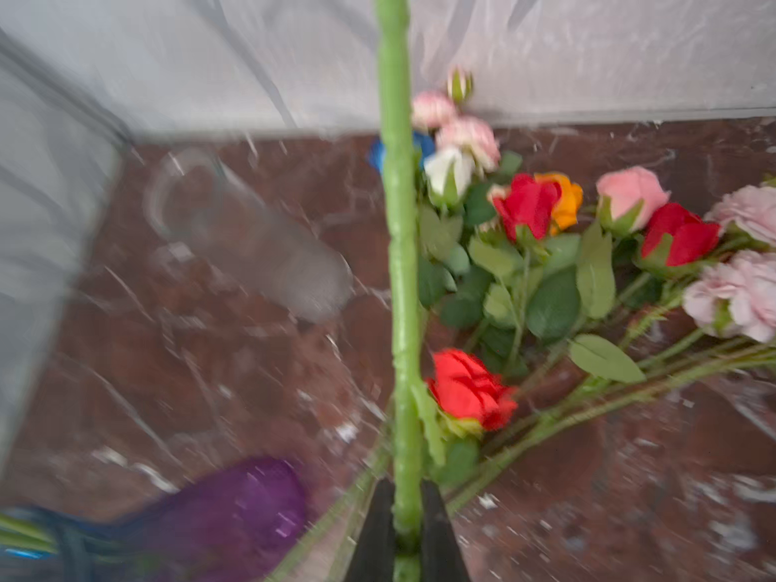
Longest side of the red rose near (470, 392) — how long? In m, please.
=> It's 0.081 meters long.
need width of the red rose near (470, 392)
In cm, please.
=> My estimate is 4.9 centimeters.
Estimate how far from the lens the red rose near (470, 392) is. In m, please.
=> The camera is 0.287 meters from the red rose near (470, 392).
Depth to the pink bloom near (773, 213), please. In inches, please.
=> About 10.4 inches.
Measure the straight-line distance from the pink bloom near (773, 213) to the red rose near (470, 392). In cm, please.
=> Looks like 27.2 centimeters.
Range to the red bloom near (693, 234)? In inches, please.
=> Somewhere near 11.3 inches.
